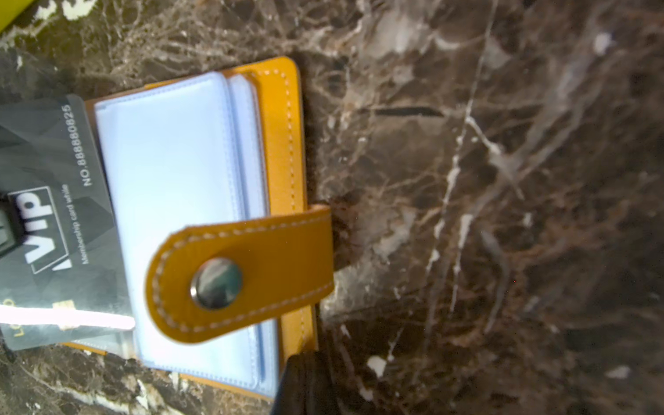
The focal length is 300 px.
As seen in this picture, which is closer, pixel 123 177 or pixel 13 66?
pixel 123 177

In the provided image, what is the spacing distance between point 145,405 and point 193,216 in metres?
0.100

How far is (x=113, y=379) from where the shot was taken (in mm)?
135

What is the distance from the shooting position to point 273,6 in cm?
8.5

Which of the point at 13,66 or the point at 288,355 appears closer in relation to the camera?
the point at 288,355

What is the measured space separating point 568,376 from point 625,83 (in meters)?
0.064

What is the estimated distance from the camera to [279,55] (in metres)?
0.087

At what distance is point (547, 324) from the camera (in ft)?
0.258

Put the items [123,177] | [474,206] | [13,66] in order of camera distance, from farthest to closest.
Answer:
[13,66] > [123,177] > [474,206]

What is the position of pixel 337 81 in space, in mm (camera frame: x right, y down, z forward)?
(1, -33, 83)

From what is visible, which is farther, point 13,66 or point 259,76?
point 13,66

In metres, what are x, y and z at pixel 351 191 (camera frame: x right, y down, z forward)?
(0.005, -0.004, 0.087)

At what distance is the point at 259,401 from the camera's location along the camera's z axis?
0.360 ft

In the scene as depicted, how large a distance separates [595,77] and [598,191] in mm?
23

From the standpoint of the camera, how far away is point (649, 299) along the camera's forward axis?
7.2cm

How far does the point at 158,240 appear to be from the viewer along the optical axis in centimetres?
10.0

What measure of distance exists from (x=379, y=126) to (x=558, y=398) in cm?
7.9

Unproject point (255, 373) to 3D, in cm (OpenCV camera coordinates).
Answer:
(-2.6, 5.1, 9.6)

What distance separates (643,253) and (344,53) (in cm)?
8.1

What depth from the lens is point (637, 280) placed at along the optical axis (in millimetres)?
72

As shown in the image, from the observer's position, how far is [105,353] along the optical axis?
5.23 inches

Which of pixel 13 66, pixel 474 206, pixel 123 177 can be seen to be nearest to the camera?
pixel 474 206

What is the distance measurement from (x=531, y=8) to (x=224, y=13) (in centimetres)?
8.3
